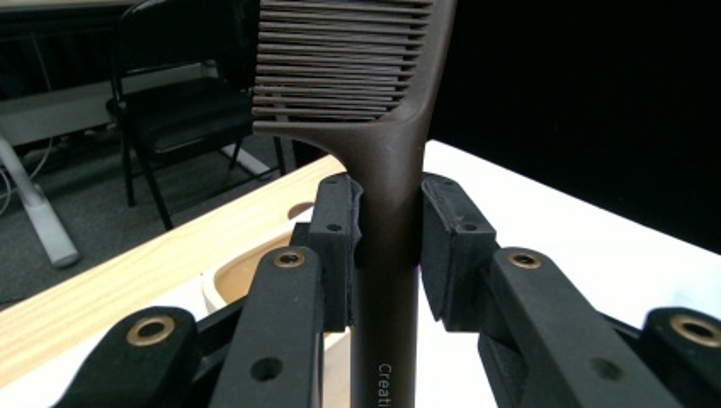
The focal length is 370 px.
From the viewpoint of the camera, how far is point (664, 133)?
84.3 centimetres

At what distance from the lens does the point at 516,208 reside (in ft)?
1.50

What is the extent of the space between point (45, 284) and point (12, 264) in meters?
0.16

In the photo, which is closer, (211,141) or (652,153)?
(652,153)

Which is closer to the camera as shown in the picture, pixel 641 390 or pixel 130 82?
pixel 641 390

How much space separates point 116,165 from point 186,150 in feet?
2.69

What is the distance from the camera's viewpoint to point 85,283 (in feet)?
1.14

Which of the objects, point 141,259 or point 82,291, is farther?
point 141,259

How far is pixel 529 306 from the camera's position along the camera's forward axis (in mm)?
60

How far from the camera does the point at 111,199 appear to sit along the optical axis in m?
1.40

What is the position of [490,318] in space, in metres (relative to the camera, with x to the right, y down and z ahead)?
(0.026, 0.023, 0.075)

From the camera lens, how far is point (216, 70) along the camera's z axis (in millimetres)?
1514

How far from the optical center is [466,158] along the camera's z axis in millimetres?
550

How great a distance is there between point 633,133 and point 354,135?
3.404ft

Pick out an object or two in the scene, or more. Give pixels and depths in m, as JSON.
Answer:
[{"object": "comb", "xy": [386, 170], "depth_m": 0.097}, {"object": "beige container", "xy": [233, 284], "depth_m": 0.218}]

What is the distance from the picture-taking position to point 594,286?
363 millimetres

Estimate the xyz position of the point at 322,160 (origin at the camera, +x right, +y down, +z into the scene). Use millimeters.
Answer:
(-58, -66, 559)

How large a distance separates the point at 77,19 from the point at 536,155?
1.21 m
